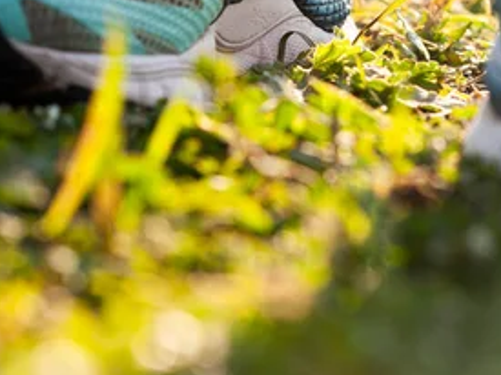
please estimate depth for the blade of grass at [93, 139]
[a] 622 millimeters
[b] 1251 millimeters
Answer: a
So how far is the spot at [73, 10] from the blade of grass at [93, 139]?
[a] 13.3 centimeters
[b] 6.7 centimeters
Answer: a
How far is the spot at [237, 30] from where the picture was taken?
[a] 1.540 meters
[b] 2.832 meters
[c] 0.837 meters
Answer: c
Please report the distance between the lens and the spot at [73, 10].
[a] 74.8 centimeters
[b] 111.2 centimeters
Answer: a
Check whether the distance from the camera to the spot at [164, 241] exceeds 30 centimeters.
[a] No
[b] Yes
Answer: b
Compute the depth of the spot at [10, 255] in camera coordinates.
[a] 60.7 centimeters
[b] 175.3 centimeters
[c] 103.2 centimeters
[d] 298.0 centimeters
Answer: a
